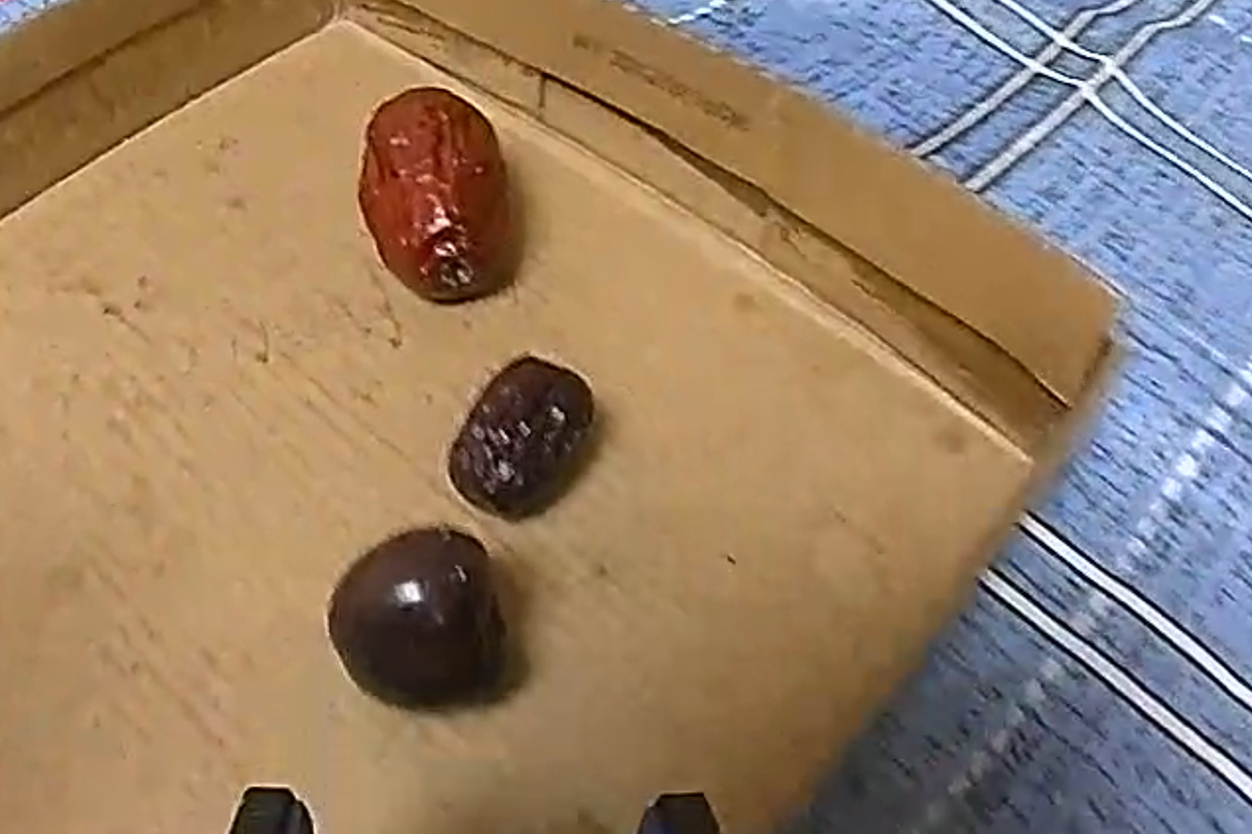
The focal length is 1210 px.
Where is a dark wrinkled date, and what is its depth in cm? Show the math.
Position in the image: (525, 434)
Endpoints: (489, 512), (562, 366)
Apparent span = sqrt((562 - 489)^2 + (512 - 366)^2) = 163 px
Physical span ≈ 2.6 cm
Distance = focal length * physical span / apparent span = 1210 * 2.6 / 163 = 19.3 cm
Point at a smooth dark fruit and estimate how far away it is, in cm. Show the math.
Position in the image: (418, 616)
Endpoints: (402, 532), (432, 712)
Apparent span = sqrt((432 - 402)^2 + (712 - 532)^2) = 182 px
Physical span ≈ 2.7 cm
Distance = focal length * physical span / apparent span = 1210 * 2.7 / 182 = 18.0 cm
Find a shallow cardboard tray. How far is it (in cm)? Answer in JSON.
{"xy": [937, 294], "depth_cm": 19.4}
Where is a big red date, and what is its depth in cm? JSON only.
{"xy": [434, 188], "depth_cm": 21.0}
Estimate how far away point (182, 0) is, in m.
0.25
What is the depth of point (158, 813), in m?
0.17
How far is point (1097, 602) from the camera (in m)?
0.18
